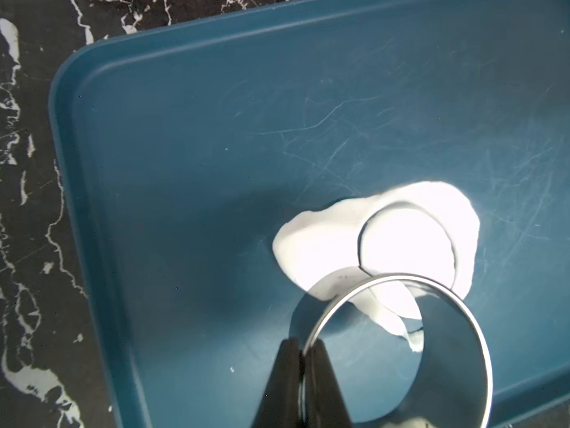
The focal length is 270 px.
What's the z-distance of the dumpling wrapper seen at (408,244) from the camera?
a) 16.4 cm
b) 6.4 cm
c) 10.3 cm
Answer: a)
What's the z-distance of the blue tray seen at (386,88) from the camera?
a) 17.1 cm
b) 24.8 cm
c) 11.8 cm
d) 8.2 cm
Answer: a)
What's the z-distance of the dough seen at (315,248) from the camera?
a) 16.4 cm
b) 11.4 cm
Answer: a)
